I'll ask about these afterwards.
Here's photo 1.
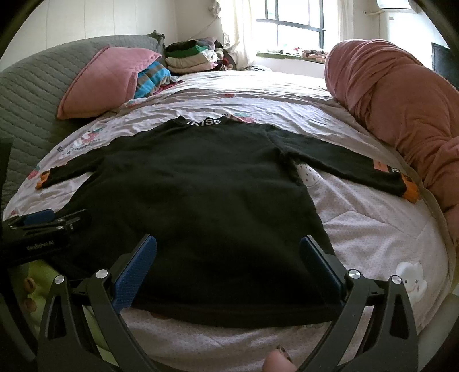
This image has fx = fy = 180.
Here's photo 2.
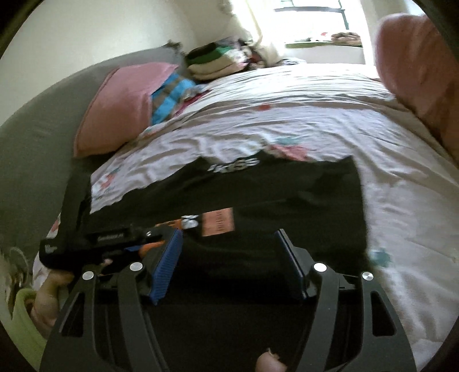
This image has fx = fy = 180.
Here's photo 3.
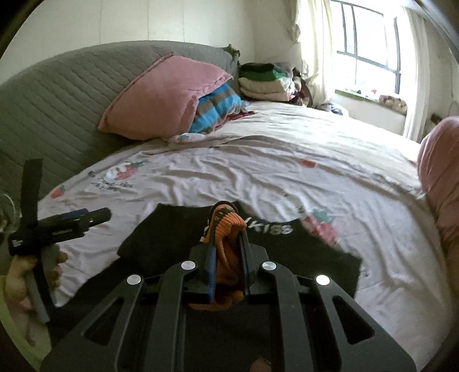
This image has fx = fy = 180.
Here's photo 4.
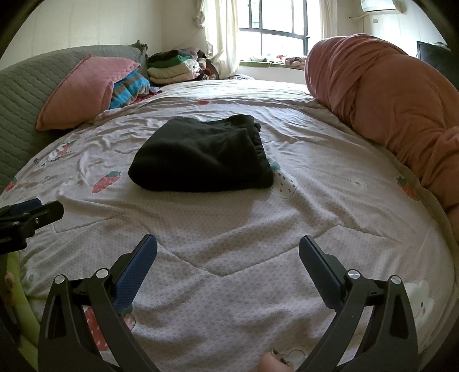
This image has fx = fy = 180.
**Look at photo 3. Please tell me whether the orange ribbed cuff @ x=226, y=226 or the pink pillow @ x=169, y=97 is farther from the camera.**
The pink pillow

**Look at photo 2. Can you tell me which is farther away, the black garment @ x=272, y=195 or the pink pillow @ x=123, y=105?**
The pink pillow

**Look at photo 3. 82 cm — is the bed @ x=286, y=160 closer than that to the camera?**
Yep

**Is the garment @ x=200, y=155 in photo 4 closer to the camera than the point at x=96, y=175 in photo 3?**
Yep

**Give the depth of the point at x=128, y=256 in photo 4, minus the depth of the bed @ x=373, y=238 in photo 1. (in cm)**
-9.1 cm

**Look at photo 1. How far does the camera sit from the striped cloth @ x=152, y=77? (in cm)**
76.8 cm

